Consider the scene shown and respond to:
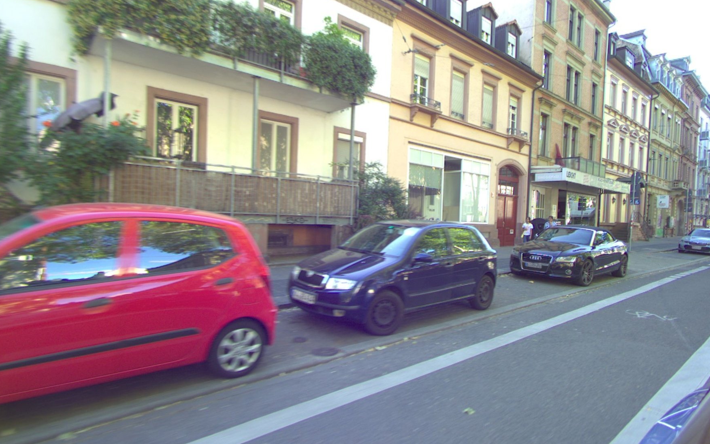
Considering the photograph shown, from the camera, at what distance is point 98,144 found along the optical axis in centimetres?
677

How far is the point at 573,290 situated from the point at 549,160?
50.2 ft

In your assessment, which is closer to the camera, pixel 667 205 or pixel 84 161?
pixel 84 161

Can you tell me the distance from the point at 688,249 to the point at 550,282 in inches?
777

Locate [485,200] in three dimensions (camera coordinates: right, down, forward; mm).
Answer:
(5897, -929, 18344)

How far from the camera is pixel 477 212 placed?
18.0 m

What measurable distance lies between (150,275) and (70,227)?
0.66 meters

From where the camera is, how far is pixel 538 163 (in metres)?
20.6

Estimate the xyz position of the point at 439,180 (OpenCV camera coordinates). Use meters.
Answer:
(3.36, -1.57, 16.05)

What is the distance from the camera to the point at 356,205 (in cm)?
1134

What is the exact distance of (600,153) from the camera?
27.3m

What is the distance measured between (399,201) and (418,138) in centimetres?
391

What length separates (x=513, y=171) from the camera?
20.7 meters

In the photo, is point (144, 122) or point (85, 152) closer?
point (85, 152)

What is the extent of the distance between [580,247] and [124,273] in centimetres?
985

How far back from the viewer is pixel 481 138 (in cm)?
1767

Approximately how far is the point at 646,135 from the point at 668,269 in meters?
25.3

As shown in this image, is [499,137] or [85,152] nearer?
[85,152]

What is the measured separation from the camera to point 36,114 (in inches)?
304

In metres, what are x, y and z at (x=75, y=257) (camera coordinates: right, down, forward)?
(-2.82, 0.34, 4.00)

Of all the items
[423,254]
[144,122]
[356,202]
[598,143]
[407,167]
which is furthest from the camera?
[598,143]

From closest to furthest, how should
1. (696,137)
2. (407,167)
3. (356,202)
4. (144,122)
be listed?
1. (144,122)
2. (356,202)
3. (407,167)
4. (696,137)

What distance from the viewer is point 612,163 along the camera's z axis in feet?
94.7
